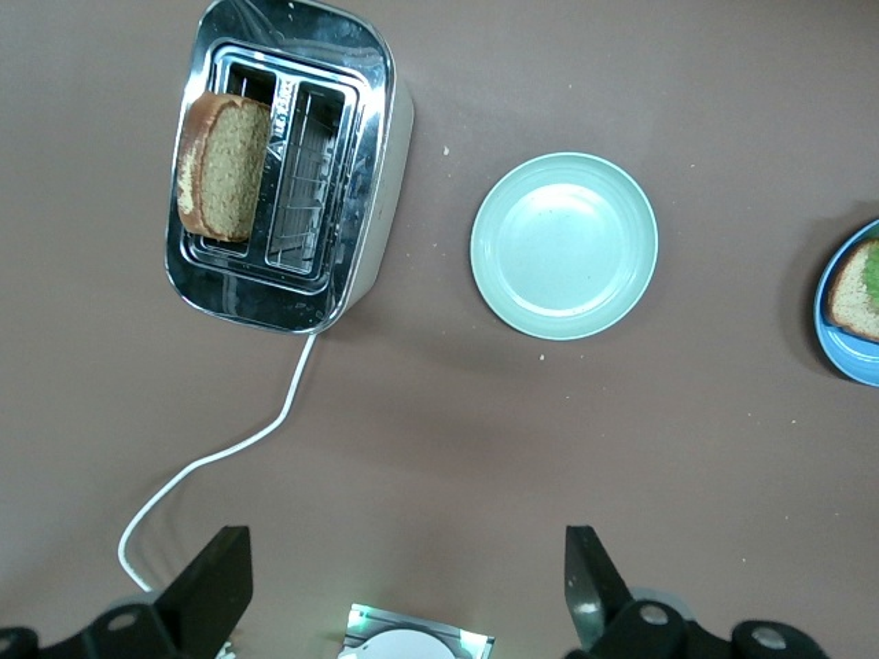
Identify whether the end effector should move up or down in the wrist image to point at the bread slice at <224, 136>. The answer is up.
tcp to the bread slice at <224, 136> along the approach axis, how far
No need to be exact. That'd be 9 inches.
How far is the bread slice at <224, 136> displaced sideways from the gripper fingers? No need to be exact. Roughly 6 inches to the left for the bread slice at <224, 136>.
